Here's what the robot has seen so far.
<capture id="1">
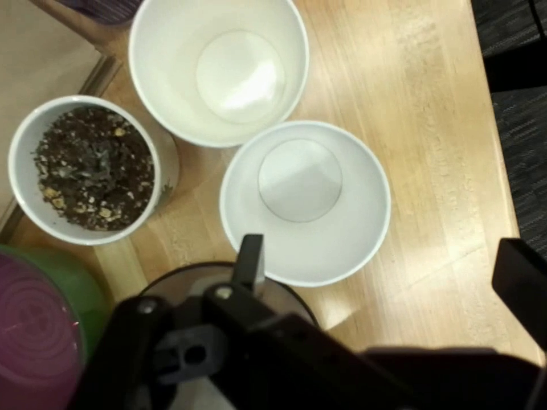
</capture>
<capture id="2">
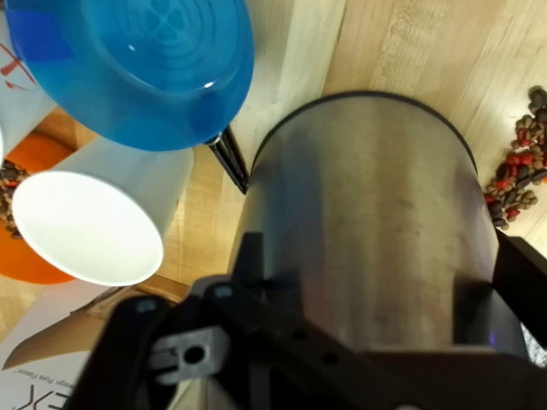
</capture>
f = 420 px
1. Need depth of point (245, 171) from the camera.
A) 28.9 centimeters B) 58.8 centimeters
A
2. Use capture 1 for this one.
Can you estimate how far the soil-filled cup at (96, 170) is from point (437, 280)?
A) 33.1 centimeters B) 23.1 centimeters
B
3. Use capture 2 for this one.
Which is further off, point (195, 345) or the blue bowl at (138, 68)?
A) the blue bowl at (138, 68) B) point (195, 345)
A
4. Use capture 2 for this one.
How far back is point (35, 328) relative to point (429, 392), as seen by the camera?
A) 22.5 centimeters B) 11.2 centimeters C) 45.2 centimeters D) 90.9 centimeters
A
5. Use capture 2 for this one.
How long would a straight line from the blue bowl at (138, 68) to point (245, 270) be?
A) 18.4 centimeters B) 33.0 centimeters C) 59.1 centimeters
A
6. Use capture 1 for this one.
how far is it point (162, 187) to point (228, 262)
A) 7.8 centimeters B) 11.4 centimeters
A
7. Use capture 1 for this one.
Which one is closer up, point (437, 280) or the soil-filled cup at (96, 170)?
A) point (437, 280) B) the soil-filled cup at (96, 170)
B
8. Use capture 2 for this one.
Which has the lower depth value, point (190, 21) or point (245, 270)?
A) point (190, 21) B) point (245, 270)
B
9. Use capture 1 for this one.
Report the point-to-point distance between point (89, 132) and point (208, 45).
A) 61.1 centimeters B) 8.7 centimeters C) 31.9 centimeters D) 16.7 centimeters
B
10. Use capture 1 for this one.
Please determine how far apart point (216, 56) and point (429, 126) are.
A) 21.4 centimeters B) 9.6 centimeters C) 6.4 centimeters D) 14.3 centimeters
D
